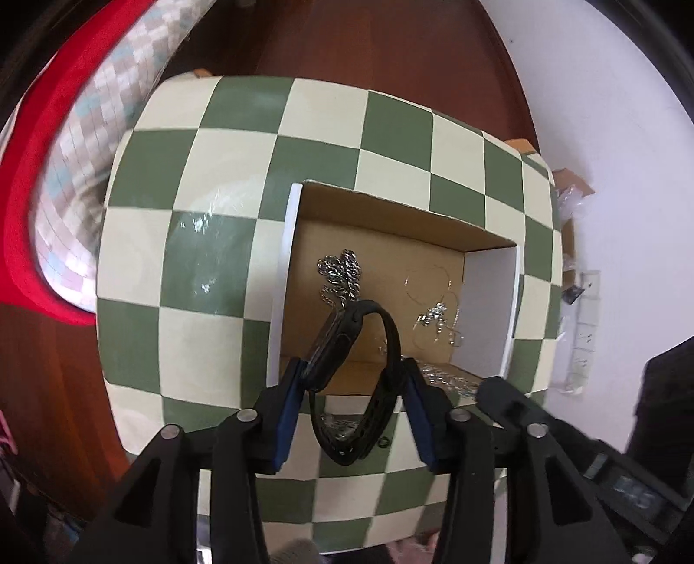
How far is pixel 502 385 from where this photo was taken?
4.27 inches

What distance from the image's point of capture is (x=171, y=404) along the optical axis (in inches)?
7.22

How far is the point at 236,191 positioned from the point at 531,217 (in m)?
0.35

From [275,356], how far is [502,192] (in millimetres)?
304

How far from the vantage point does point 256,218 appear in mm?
198

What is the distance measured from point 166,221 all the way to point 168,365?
0.398ft

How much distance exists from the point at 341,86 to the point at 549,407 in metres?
1.14

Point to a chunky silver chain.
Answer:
[341,273]

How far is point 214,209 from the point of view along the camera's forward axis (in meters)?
0.19

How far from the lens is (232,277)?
7.70 inches

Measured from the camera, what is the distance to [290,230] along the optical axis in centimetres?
13.8

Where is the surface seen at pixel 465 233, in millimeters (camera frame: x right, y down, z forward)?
(91, -47, 190)

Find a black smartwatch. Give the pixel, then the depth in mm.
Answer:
(354, 378), 187 mm

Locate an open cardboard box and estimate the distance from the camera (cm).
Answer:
(490, 300), 21.0 cm

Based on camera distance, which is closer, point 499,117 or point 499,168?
point 499,168

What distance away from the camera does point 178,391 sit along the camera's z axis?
0.608ft

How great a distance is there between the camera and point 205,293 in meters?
0.19

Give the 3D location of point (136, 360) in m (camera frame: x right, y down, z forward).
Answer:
(-0.186, 0.058, 0.173)

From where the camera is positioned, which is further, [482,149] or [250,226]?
[482,149]

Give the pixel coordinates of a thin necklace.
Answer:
[434, 310]

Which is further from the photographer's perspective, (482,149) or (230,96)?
(482,149)
